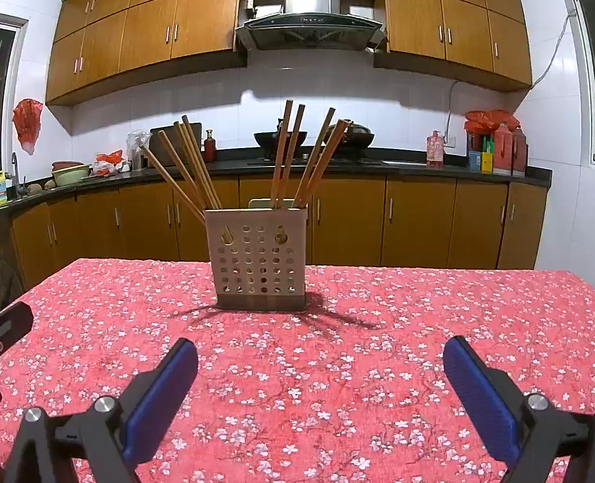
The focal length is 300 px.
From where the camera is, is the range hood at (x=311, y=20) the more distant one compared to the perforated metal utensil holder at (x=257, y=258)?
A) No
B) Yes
B) Yes
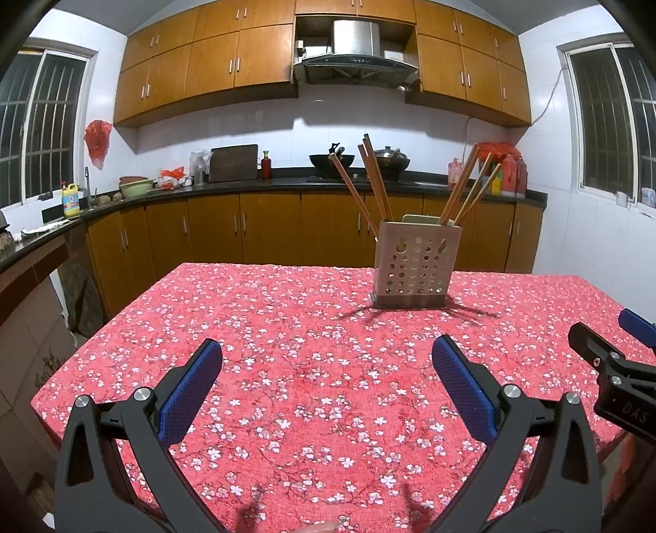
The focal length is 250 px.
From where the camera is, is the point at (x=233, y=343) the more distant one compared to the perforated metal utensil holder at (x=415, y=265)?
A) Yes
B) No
B) No
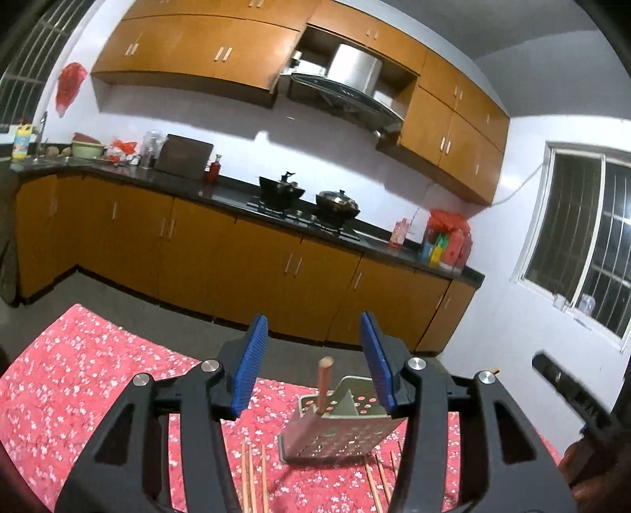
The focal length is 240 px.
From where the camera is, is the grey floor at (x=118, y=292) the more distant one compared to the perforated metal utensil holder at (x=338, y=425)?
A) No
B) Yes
B) Yes
